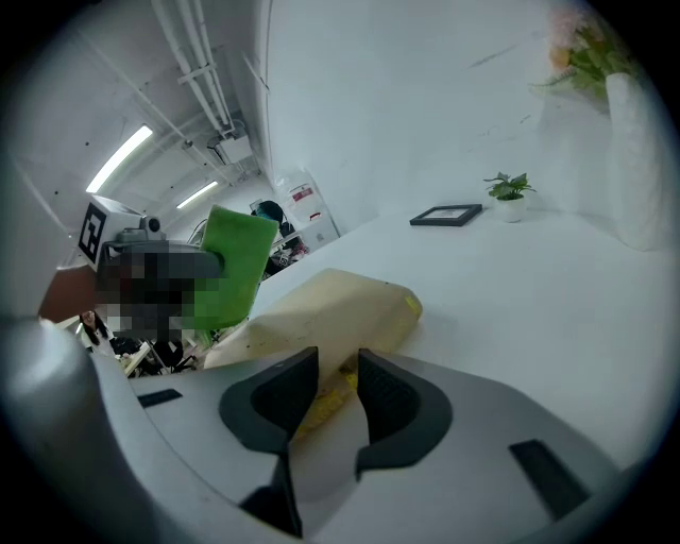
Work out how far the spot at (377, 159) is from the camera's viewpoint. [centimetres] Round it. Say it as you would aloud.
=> Fifty-five centimetres.
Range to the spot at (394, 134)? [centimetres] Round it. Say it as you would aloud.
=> Forty-one centimetres.
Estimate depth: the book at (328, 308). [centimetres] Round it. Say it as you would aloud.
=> Seventeen centimetres.
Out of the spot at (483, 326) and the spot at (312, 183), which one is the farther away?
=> The spot at (312, 183).
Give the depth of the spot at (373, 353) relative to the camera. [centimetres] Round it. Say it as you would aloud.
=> Ten centimetres.
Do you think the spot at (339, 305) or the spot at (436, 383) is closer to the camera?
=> The spot at (436, 383).
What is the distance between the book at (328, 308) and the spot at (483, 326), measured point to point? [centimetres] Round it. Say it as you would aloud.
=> Sixteen centimetres.
